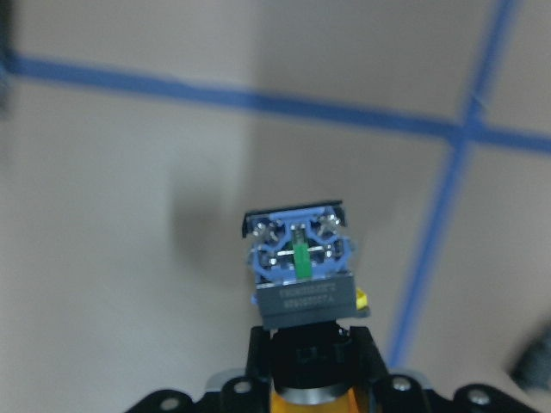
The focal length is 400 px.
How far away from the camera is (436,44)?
19.3 centimetres

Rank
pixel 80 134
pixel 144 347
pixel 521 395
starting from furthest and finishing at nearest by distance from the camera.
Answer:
pixel 521 395 → pixel 144 347 → pixel 80 134

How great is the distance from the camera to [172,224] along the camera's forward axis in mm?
203

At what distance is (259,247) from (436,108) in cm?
12.1

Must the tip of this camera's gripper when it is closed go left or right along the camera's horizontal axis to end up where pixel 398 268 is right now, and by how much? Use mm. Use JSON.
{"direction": "right", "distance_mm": 53}

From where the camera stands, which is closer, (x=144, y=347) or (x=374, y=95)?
(x=374, y=95)

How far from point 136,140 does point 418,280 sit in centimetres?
16.6

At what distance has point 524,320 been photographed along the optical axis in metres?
0.232

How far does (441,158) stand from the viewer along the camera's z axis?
206 millimetres

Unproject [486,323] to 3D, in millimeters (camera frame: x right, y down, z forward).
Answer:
(121, 67, 230)

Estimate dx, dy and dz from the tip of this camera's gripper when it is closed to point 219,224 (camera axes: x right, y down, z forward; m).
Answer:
(-0.042, -0.049, 0.044)

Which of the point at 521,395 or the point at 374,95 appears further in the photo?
the point at 521,395

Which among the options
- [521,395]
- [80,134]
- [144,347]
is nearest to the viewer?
[80,134]

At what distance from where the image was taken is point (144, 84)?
0.610ft

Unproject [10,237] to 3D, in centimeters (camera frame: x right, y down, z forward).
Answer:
(-13.2, 1.5, 19.7)

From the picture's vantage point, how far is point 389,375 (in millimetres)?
118

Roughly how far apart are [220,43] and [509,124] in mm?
150

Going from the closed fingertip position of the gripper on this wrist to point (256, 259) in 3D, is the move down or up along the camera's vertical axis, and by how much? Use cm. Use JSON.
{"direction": "up", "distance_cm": 3.9}

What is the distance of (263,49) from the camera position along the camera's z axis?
0.187 metres

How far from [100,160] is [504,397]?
0.605 feet

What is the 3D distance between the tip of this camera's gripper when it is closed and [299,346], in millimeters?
20

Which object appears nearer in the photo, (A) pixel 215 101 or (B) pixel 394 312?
(A) pixel 215 101

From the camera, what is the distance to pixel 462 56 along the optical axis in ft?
0.642

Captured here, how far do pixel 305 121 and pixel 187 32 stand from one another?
0.223 feet

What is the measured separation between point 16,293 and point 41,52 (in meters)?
0.120

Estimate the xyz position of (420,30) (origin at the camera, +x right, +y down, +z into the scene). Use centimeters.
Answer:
(6.8, -8.5, 19.1)

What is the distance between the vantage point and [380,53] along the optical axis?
19.2 centimetres
